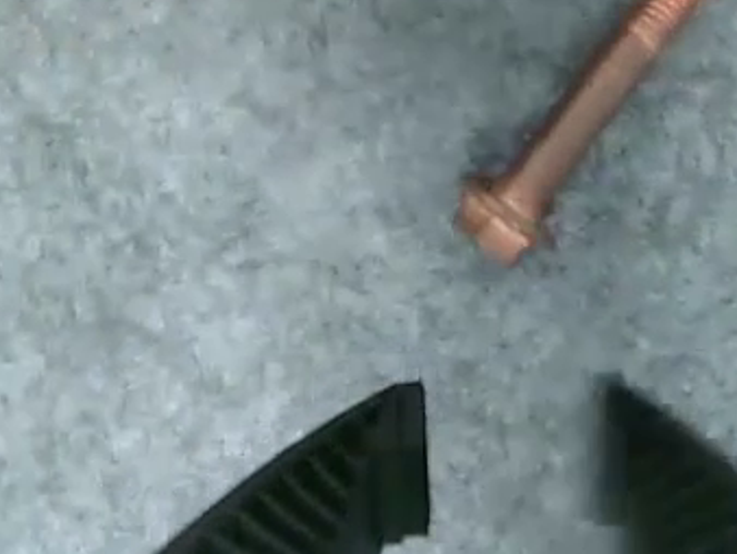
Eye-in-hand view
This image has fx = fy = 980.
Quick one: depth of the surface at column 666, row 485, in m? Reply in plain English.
Its depth is about 0.106m.
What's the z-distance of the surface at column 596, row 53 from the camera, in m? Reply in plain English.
It's about 0.169m away.
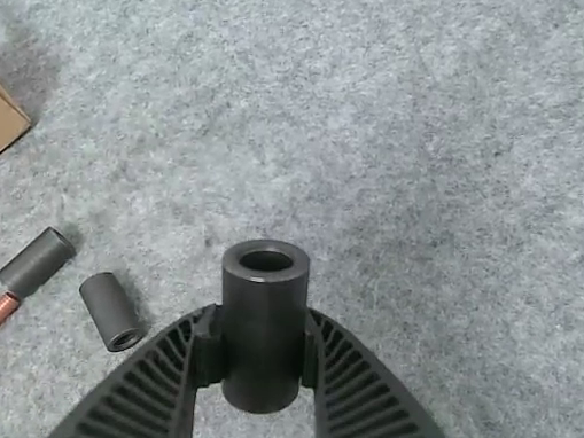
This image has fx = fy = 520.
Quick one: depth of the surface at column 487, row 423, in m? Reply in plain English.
Its depth is about 0.201m.
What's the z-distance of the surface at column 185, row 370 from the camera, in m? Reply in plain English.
It's about 0.104m away.
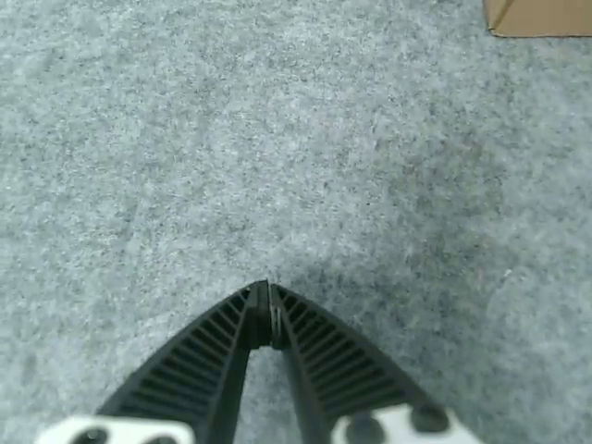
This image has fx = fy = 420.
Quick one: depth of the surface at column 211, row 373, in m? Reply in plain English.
Its depth is about 0.093m.
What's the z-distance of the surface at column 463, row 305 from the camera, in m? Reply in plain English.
It's about 0.157m away.
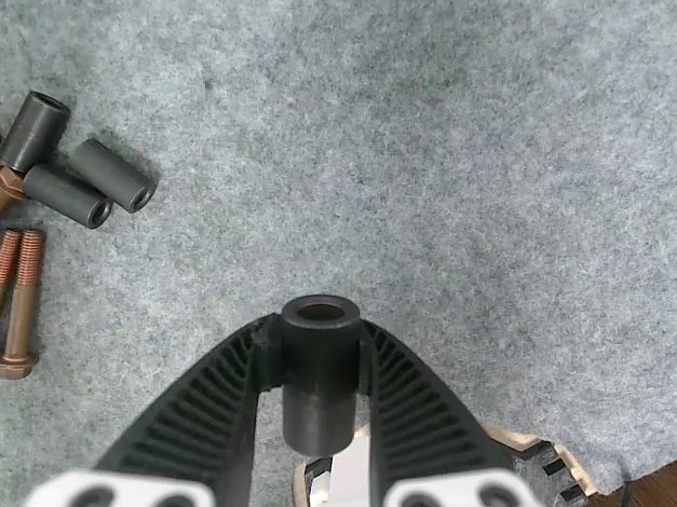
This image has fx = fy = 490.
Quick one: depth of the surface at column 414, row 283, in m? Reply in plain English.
Its depth is about 0.234m.
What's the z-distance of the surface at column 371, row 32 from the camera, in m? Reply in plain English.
It's about 0.215m away.
